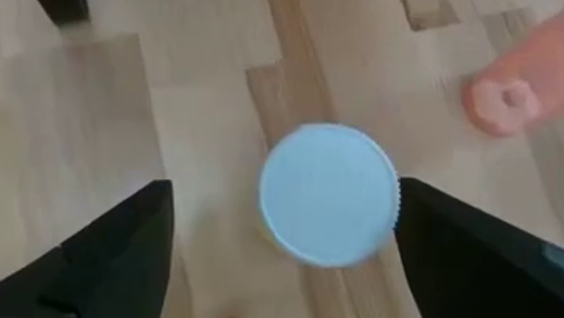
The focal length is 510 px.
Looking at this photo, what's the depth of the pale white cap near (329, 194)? 0.090m.
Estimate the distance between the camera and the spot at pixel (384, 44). 0.166m.
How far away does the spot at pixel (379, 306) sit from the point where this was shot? 0.154m.
